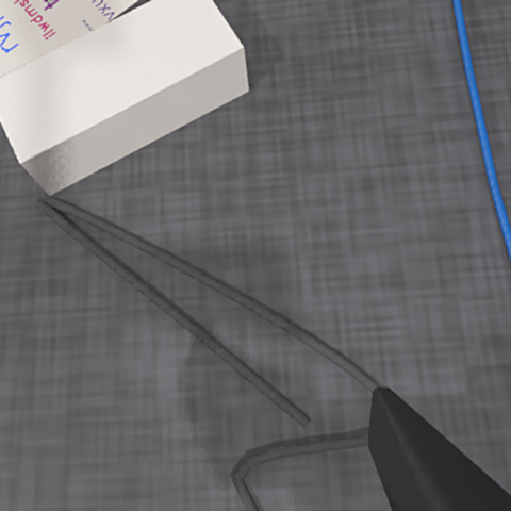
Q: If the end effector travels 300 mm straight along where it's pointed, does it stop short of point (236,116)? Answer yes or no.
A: no
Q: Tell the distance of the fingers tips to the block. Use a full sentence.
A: The gap from the gripper tips to the block is around 136 mm.
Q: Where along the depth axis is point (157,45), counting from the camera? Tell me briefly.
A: Point (157,45) sits 240 mm from the camera.
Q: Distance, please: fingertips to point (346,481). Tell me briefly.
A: Point (346,481) lies roughly 90 mm from the fingertips.
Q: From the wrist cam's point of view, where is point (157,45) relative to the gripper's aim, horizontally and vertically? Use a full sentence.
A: The gripper is lined up with point (157,45) once it moves 15 mm left and 83 mm up.
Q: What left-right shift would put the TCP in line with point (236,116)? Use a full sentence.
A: To be in line with point (236,116), the fingertips should slide 17 mm right.
